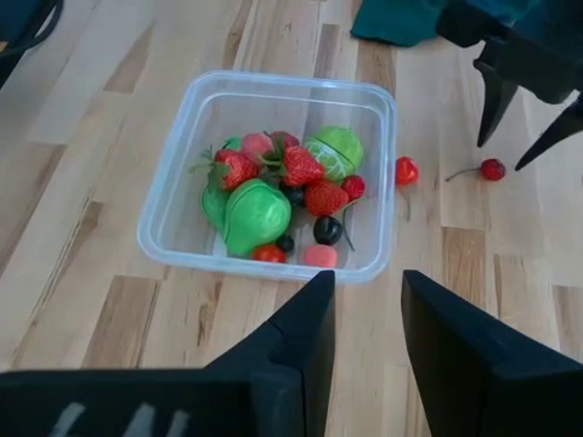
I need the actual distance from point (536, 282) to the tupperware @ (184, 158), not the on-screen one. approx. 314 mm
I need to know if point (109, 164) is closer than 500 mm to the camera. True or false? true
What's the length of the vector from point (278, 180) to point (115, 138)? approx. 181 mm
